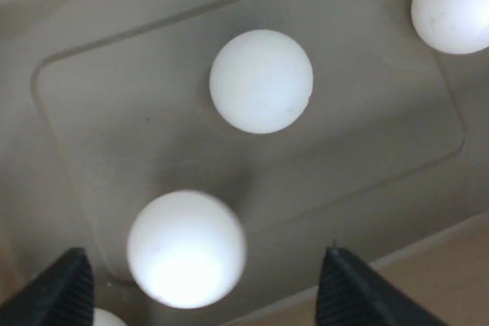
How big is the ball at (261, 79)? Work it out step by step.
Actual span ≈ 3.9 cm
Opposite edges: (261, 30), (261, 133)
Span in pixels = 133 − 30 = 103 px
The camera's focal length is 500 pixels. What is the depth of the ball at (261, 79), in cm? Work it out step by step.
Depth = focal length × actual span / span in pixels = 500 × 3.9 / 103 = 18.9 cm
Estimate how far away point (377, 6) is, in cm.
22.7
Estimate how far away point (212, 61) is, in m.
0.216
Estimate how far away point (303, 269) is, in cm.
21.7
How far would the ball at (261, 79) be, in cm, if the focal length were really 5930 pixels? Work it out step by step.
Depth = focal length × actual span / span in pixels = 5930 × 3.9 / 103 = 224.5 cm
